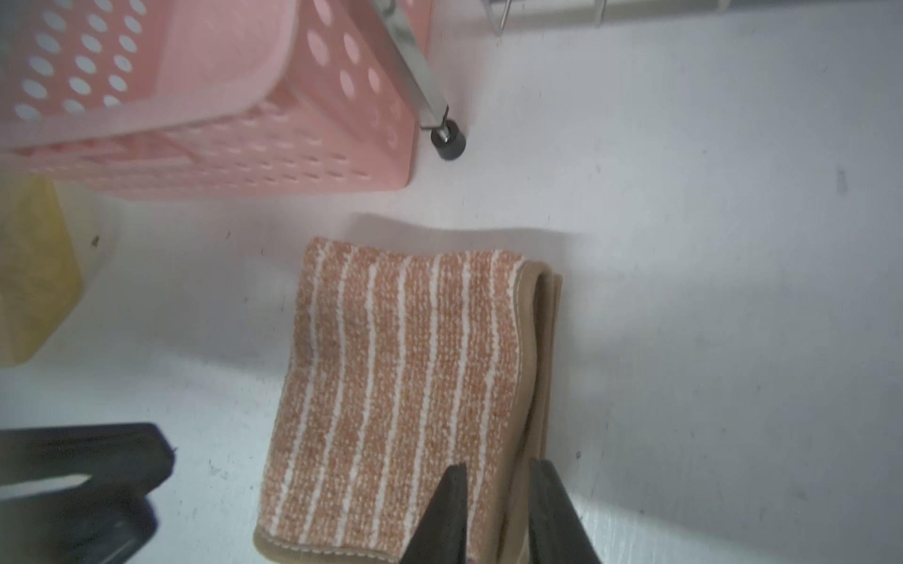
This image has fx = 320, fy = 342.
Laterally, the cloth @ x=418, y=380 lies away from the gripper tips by 2.0 centimeters to the left.
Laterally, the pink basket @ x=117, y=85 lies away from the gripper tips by 25.2 centimeters to the left.
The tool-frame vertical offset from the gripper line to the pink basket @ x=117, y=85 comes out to 10.9 centimeters up.
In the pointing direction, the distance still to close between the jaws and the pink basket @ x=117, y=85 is 20.2 centimeters.
